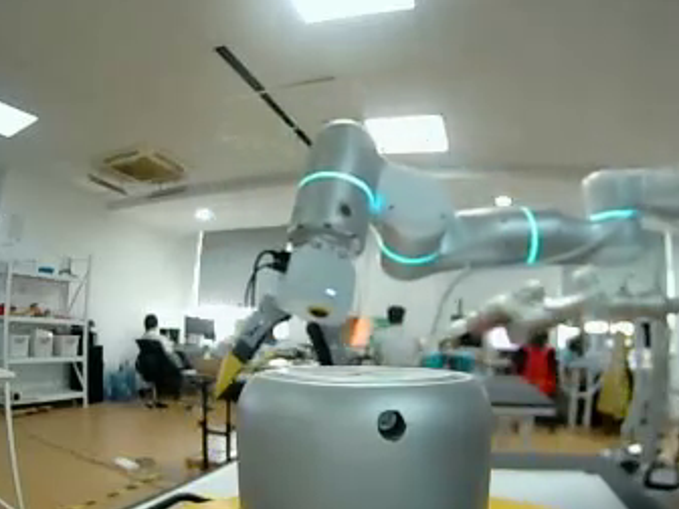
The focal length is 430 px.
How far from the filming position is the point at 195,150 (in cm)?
380.9

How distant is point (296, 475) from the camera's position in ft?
0.219

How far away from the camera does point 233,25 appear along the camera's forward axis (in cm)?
214.5

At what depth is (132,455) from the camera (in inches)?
103.96

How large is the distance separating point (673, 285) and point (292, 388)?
565.8 cm

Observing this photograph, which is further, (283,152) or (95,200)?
(95,200)

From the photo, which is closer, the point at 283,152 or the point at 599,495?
the point at 599,495

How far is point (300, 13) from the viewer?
197.4cm

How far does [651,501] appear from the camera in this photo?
403 mm

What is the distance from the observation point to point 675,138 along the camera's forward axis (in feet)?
8.569

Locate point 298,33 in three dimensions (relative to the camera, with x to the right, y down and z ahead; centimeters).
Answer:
(-25.6, -129.4, 225.0)

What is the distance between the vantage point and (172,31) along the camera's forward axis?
84.25 inches

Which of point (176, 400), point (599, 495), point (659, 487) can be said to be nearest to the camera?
point (599, 495)

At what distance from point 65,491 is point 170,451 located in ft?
3.767

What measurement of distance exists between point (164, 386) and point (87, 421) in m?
1.412

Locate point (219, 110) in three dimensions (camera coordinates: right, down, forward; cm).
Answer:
(-93.1, -113.6, 310.8)

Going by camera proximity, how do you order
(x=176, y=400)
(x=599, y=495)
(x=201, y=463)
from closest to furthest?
(x=599, y=495) → (x=201, y=463) → (x=176, y=400)

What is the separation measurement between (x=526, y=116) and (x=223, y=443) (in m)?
3.318

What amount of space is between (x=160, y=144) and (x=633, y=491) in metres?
4.025

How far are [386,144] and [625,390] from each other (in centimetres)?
317.8

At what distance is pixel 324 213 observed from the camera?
502 mm

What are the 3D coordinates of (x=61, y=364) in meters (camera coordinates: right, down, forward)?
(-3.266, 1.139, 4.112)

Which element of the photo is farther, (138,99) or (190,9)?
(138,99)
